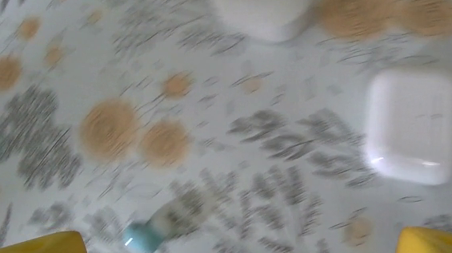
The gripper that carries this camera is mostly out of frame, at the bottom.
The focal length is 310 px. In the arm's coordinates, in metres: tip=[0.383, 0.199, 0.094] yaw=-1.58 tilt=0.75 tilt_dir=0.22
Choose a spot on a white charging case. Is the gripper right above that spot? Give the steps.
White charging case: pixel (415, 103)
Spot straight below the gripper: (270, 234)
Offset right in the image ≈ 0.074 m
Offset up in the image ≈ 0.060 m
Image right, in the arm's axes = (cos(yaw), sin(yaw)) = (cos(-1.58), sin(-1.58)) = (-0.009, -1.000)
Image up, in the arm's axes = (-sin(yaw), cos(yaw)) = (1.000, -0.009)
Move = offset right × image right + offset up × image up = 0.074 × (-0.009, -1.000) + 0.060 × (1.000, -0.009) = (0.059, -0.075) m
New position = tip + move = (0.383, 0.199) + (0.059, -0.075) = (0.442, 0.124) m
Distance to move = √(0.059² + (-0.075)²) = 0.095 m
Lined up (within 0.02 m)? 0.095 ≥ 0.02, so no
